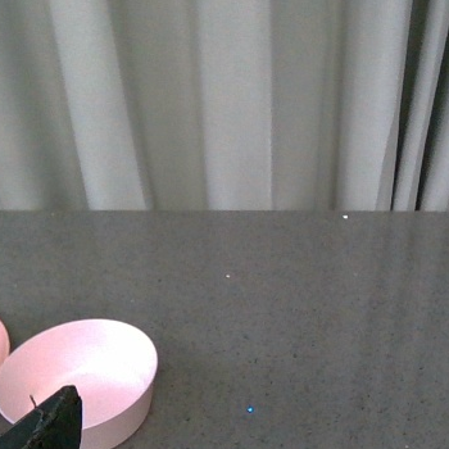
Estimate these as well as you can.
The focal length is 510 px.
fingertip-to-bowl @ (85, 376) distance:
368 mm
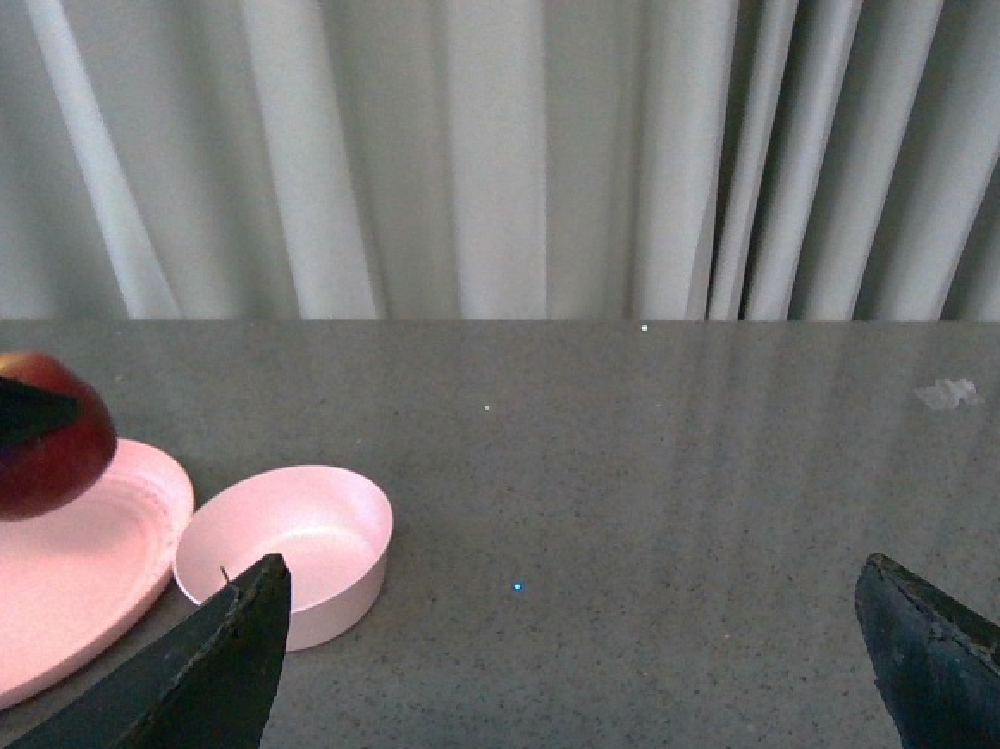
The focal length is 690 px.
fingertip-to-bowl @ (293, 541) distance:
368 mm
